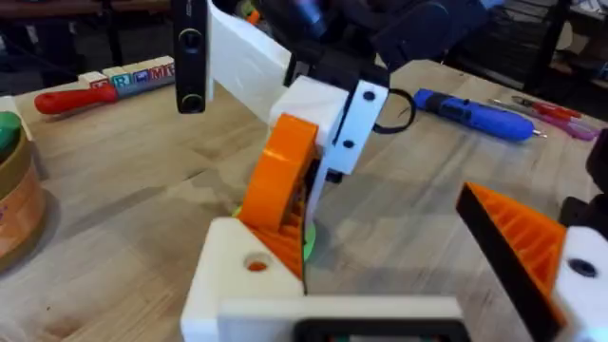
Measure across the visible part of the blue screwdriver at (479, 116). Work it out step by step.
Real span ≈ 4.2 cm
Opposite edges: (476, 128), (483, 104)
Span in pixels = √((483 - 476)² + (128 - 104)²) = 25 px
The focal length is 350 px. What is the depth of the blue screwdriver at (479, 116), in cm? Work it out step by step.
Distance = focal length · real span / span in pixels = 350 · 4.2 / 25 = 58.8 cm
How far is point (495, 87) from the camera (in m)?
0.816
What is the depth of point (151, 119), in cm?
51.2
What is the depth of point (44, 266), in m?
0.304
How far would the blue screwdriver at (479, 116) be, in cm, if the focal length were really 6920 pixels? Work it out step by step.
Distance = focal length · real span / span in pixels = 6920 · 4.2 / 25 = 1162.6 cm
